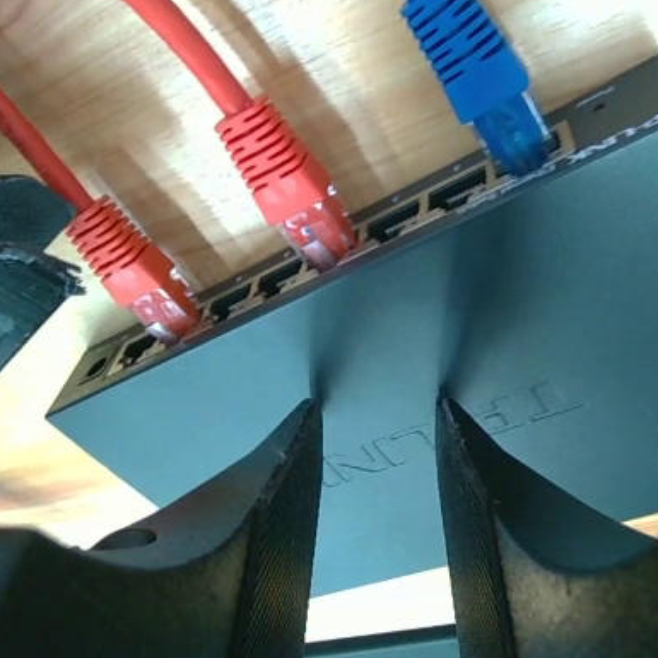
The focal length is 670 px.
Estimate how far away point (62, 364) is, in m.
0.184
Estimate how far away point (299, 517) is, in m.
0.102
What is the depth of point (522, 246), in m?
0.115
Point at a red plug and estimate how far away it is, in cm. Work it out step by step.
Pixel: (291, 185)
Opposite edges: (247, 106), (334, 263)
Span in the image = sqrt((334 - 247)**2 + (263 - 106)**2) = 179 px
Real span ~ 3.3 cm
Depth = focal length * real span / span in the image = 670 * 3.3 / 179 = 12.4 cm
